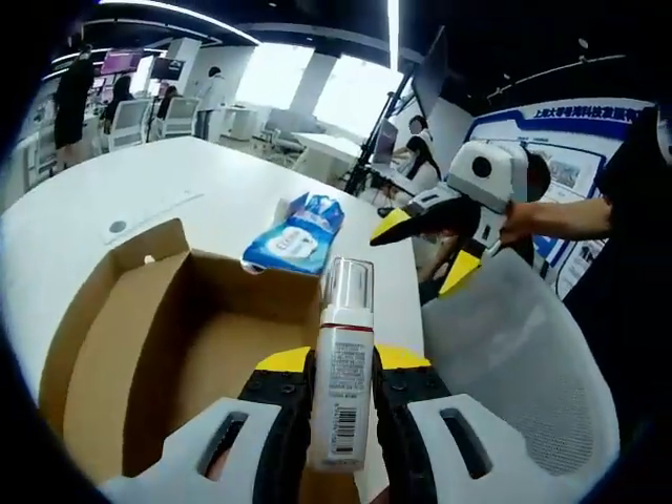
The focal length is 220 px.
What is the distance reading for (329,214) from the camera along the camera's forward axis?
1.584 ft

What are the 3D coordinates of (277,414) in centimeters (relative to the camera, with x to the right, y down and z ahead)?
(-2.1, 5.2, 5.4)

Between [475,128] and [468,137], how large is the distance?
0.252 metres

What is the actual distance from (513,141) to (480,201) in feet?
10.032

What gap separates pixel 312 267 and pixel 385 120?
88.0 cm

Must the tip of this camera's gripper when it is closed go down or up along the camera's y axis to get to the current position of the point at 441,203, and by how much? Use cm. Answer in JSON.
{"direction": "up", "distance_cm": 9.9}

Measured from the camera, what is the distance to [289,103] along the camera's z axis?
13.289 ft

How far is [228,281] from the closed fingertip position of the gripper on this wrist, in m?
0.160

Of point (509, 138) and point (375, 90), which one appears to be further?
point (375, 90)

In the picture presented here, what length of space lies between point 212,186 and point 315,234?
33.7 cm

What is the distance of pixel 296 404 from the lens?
62 mm

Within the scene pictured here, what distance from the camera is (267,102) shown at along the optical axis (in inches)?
159.27

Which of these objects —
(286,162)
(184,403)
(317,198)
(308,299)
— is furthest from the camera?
(286,162)

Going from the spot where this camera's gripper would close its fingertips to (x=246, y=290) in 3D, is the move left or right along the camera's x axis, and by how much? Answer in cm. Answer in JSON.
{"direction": "left", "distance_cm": 10.9}

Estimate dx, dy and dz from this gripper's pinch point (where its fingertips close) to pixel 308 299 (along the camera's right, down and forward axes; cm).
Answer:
(-4.0, 0.9, 13.2)

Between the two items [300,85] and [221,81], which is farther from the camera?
[300,85]

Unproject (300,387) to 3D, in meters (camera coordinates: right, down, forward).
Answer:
(-0.017, 0.054, 0.073)

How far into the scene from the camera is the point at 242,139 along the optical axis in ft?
12.246

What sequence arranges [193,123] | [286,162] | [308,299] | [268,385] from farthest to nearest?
1. [286,162]
2. [193,123]
3. [308,299]
4. [268,385]

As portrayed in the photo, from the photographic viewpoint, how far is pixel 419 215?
20.6 centimetres

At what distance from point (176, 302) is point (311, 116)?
4886 millimetres

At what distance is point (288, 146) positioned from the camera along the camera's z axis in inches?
139.55

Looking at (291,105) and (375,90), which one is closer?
(375,90)

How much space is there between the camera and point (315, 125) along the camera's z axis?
4.057 meters

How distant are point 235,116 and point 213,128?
810 millimetres

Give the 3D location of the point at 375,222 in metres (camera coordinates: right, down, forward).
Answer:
(0.100, -0.089, 0.709)

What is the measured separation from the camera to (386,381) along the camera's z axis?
7.5 centimetres
